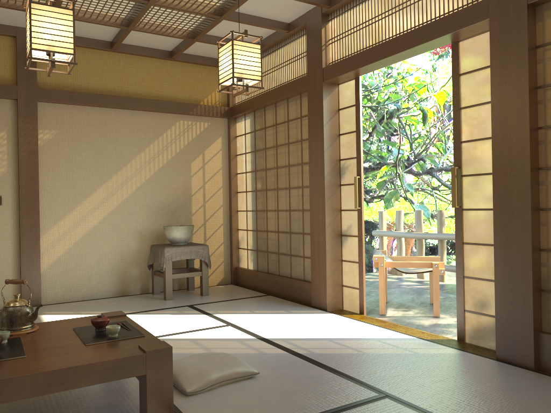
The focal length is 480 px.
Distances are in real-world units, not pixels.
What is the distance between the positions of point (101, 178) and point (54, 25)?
3233 millimetres

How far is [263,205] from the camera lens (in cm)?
584

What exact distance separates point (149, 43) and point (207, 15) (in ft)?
4.35

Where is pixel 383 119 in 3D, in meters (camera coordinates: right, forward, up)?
(2.37, 10.43, 1.90)

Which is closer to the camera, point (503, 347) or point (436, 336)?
point (503, 347)

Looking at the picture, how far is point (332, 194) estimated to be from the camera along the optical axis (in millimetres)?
4681

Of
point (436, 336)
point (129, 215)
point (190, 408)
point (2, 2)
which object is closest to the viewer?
point (190, 408)

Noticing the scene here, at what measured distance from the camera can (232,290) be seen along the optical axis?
19.3 feet

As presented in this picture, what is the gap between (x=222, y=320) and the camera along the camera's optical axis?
432 centimetres

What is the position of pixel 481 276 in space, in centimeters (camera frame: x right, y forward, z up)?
(148, 342, -50)

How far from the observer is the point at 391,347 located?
3.41m

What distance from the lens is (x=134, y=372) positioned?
2.22 meters

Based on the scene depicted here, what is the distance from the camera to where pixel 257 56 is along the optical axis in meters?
3.17

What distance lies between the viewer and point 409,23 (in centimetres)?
381

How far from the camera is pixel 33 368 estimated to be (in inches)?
81.1

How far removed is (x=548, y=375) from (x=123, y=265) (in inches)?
177

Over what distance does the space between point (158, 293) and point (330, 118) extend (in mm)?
2899

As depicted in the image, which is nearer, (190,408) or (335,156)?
(190,408)

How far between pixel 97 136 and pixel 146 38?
1269 millimetres

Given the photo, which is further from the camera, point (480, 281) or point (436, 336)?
point (436, 336)

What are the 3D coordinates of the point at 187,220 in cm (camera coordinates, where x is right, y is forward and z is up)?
(-113, 612, -18)

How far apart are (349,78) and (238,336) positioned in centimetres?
257

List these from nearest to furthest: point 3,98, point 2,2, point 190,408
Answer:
1. point 190,408
2. point 2,2
3. point 3,98
